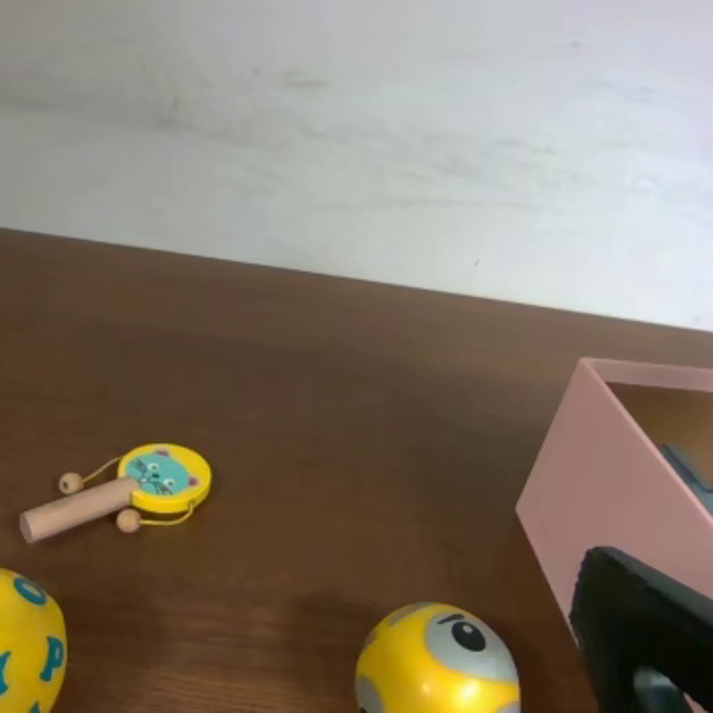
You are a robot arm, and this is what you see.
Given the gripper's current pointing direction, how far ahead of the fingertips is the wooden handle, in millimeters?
about 170 mm
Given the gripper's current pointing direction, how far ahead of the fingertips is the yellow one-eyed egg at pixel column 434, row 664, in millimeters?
about 78 mm
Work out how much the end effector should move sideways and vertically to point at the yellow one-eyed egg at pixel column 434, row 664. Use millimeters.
right: 54 mm and down: 115 mm
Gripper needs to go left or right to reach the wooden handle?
left
